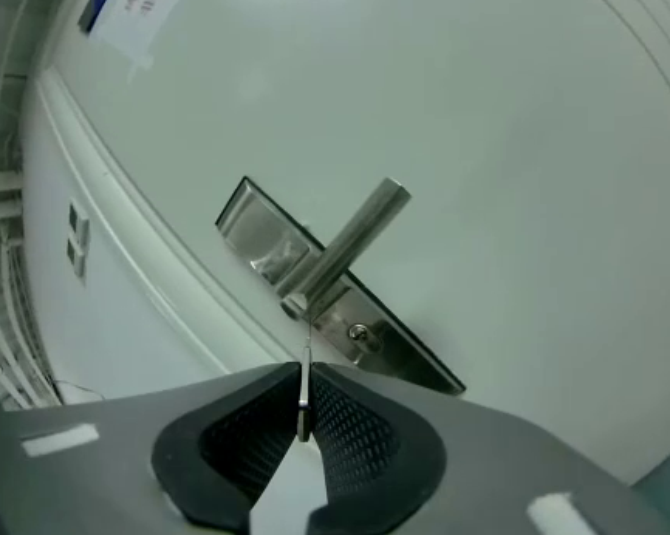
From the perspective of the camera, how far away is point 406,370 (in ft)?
0.727

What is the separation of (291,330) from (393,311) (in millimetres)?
113

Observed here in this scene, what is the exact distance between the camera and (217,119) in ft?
0.656

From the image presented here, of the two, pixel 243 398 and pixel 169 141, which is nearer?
pixel 243 398

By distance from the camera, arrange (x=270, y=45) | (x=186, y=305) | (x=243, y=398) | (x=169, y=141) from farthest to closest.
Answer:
(x=186, y=305)
(x=169, y=141)
(x=270, y=45)
(x=243, y=398)

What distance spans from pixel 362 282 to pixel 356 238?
0.081 metres

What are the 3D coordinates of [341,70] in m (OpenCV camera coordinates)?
(0.009, -0.169, 0.165)

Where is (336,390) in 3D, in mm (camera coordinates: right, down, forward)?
(1, 49, 88)

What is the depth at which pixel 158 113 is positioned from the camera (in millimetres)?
211

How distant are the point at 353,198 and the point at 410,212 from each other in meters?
0.050

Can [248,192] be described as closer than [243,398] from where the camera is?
No

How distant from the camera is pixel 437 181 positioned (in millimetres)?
178

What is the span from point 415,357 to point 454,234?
4.75 inches

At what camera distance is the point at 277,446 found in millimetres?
91

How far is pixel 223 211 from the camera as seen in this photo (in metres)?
0.226

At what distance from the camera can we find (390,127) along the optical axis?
0.173 metres

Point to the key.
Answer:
[307,365]

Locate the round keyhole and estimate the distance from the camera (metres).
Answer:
(356, 331), 0.222 metres

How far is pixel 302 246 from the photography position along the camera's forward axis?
21.1 centimetres

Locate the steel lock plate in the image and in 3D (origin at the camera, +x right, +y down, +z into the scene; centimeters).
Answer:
[268, 240], at (-6.4, -2.6, 21.9)
